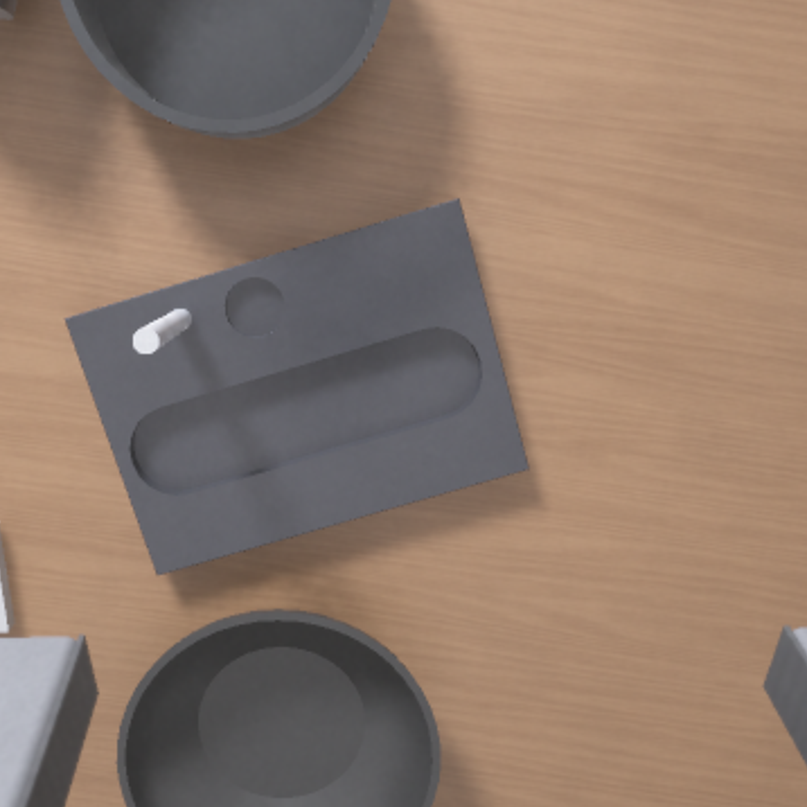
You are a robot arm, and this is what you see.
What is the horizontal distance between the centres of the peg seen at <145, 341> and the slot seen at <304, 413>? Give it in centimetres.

6

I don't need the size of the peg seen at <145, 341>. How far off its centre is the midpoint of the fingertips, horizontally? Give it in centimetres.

7

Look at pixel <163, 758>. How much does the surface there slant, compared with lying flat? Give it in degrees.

41

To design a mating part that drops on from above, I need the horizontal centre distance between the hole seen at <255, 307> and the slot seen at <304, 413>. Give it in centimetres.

5

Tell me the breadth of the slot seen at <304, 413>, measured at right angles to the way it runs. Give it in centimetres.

4

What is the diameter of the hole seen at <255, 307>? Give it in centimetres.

2

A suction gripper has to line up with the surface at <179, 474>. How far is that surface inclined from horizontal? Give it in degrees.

0

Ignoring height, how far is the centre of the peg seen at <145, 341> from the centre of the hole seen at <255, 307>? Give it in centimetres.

3

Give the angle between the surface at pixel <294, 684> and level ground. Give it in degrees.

0

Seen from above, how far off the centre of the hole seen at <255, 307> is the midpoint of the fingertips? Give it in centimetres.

5

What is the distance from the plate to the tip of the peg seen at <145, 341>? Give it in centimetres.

7

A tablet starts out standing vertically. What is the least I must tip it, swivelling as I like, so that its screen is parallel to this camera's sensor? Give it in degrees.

77

